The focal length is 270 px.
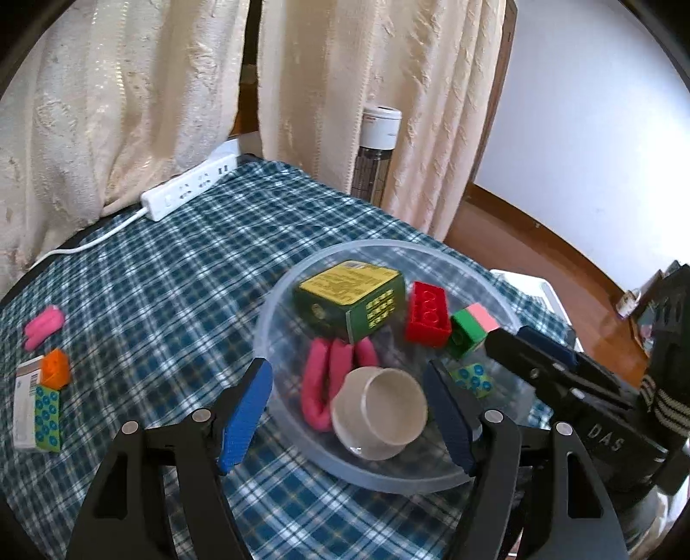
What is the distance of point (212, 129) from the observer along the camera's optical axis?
1.000 ft

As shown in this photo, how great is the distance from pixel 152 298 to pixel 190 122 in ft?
0.786

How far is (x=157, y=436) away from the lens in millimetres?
60

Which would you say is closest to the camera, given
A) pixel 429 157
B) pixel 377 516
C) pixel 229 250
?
pixel 377 516

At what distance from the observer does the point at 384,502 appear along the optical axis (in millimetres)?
132

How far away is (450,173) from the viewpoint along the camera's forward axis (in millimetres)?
1196

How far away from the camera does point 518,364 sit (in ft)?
0.379

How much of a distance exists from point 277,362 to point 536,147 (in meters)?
2.540

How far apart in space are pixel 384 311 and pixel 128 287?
0.275 meters

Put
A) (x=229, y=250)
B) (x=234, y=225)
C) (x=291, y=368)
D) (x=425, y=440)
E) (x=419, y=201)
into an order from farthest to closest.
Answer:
1. (x=419, y=201)
2. (x=234, y=225)
3. (x=229, y=250)
4. (x=291, y=368)
5. (x=425, y=440)

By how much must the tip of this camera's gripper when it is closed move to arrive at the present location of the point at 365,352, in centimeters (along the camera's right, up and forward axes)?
(1.4, -1.1, 6.3)

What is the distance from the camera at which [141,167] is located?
30.2cm

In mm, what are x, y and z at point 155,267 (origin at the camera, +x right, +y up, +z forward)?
(-222, 28, 250)

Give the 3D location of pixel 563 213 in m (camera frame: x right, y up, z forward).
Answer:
(1.953, 0.698, 1.704)

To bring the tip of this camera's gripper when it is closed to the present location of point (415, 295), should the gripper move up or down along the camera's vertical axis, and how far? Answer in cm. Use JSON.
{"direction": "up", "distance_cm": 3.1}

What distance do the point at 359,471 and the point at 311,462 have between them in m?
0.045

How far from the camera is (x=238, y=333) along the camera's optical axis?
210mm

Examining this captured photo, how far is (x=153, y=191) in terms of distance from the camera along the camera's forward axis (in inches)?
11.45

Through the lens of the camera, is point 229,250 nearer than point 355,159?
Yes

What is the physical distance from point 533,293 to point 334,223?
47.4 centimetres

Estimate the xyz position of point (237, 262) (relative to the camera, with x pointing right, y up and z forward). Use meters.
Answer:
(-0.116, 0.031, 0.265)

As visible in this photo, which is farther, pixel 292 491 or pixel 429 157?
pixel 429 157

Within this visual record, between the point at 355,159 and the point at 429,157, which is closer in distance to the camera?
the point at 355,159

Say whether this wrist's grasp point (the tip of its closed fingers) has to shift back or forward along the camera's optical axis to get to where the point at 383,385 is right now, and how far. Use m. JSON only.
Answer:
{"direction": "forward", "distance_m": 0.022}

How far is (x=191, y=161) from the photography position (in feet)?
1.036

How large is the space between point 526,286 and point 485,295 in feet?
1.226

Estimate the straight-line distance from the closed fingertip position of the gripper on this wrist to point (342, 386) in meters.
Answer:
0.048
